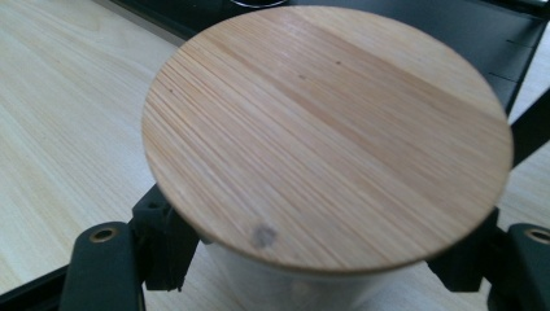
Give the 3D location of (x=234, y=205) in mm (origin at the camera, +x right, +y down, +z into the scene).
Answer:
(-7, 9, 52)

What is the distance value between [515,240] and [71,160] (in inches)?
7.53

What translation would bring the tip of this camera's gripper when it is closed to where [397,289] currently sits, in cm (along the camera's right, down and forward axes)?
(4.2, 5.0, 0.4)

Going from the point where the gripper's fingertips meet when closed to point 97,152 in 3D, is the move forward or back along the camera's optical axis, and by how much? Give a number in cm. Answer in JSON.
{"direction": "forward", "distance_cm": 4.7}

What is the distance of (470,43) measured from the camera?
0.667ft

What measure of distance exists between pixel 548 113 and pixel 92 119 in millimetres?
219

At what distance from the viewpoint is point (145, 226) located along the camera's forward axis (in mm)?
69

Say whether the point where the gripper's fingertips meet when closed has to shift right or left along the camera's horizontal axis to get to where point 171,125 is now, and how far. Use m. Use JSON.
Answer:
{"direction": "left", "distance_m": 0.032}

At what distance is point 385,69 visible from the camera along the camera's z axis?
0.072 m

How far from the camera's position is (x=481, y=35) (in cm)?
20.9

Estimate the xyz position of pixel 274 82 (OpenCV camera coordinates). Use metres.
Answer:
(0.000, -0.018, 0.070)

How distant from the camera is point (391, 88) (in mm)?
68

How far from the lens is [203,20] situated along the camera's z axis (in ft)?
0.738

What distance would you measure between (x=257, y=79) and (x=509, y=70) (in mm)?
200

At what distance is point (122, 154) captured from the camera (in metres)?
0.158

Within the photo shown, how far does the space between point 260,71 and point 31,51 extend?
9.62 inches

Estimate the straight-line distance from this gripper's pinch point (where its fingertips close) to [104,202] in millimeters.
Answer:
100

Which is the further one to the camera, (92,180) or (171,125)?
(92,180)

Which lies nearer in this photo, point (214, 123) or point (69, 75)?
point (214, 123)

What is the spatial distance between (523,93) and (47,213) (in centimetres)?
28.7

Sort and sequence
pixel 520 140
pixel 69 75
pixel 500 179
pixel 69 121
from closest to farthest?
pixel 500 179 < pixel 520 140 < pixel 69 121 < pixel 69 75

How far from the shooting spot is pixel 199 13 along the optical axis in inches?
9.11

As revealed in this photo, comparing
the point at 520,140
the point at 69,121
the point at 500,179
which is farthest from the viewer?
the point at 69,121

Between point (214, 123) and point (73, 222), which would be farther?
point (73, 222)

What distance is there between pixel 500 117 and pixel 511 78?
161 millimetres

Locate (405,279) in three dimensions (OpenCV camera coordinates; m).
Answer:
(0.056, 0.053, 0.119)

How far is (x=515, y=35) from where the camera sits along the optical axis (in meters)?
0.209
